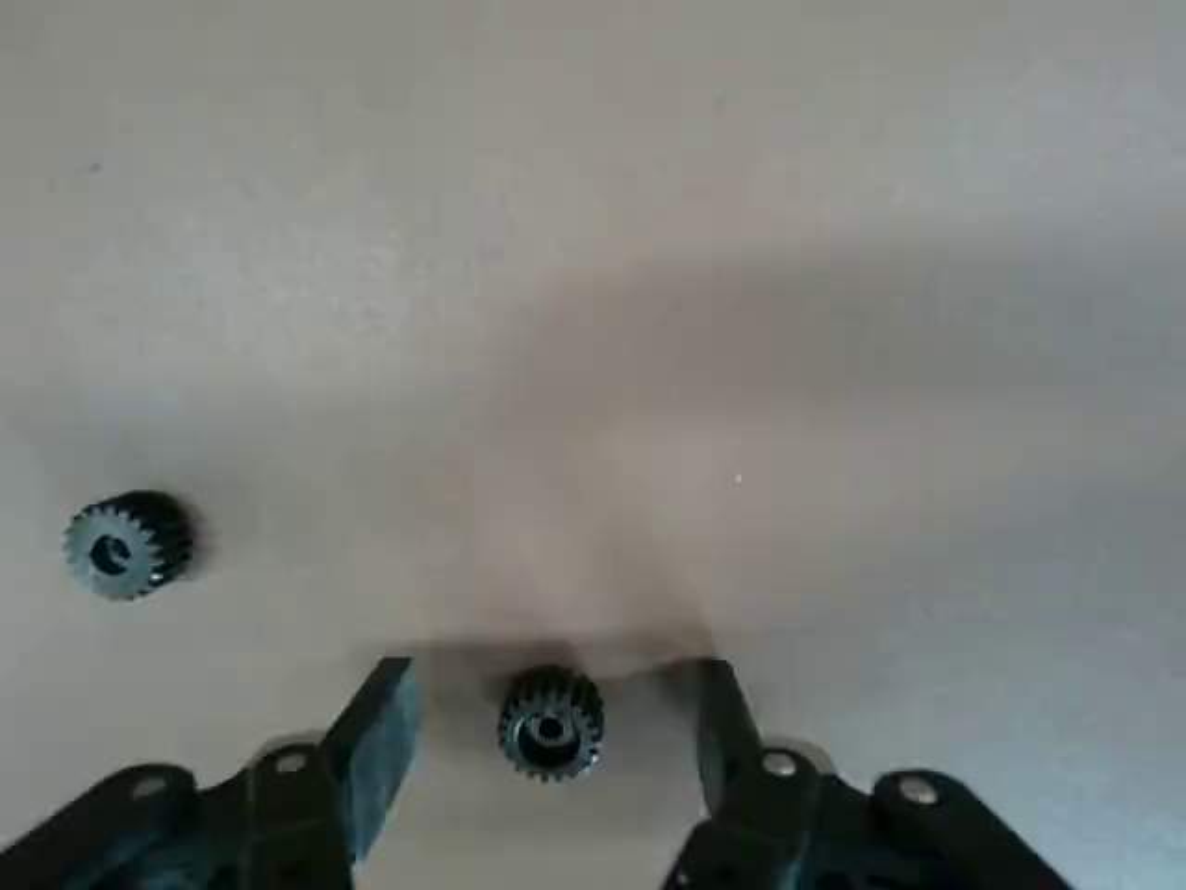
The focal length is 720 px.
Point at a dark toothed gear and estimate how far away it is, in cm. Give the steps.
Position in the image: (130, 542)
Endpoints: (108, 499), (153, 590)
Size in the image = √((153 - 108)² + (590 - 499)²) = 102 px
Physical size ≈ 2.1 cm
Distance from the camera = focal length × physical size / size in the image = 720 × 2.1 / 102 = 14.8 cm
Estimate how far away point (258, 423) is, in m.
0.149
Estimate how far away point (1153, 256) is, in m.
0.130
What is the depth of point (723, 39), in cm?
12.8
